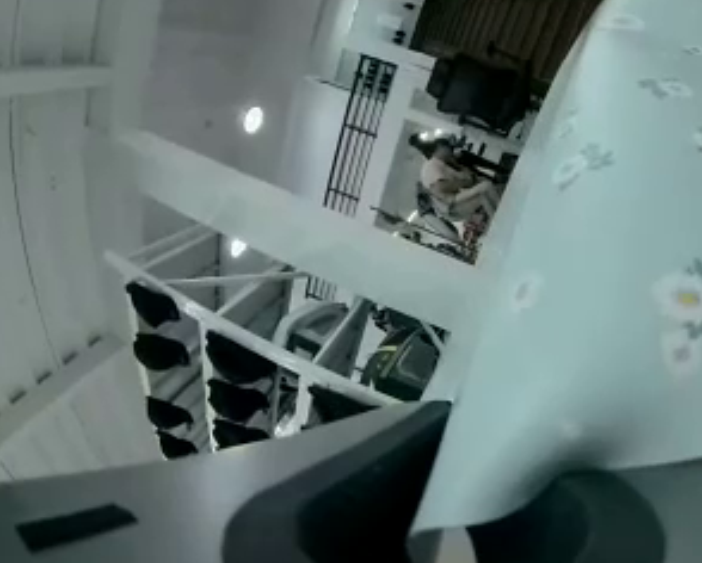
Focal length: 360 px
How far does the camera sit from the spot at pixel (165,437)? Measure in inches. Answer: 76.7 inches or so.
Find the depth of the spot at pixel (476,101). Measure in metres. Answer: Roughly 2.372 metres.
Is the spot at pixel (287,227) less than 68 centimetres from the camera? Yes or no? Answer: No.
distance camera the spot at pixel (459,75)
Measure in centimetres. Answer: Roughly 244.2 centimetres.
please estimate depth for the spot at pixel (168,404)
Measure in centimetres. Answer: The depth is 177.2 centimetres.
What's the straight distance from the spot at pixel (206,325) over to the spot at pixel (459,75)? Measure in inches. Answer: Close to 97.0 inches.
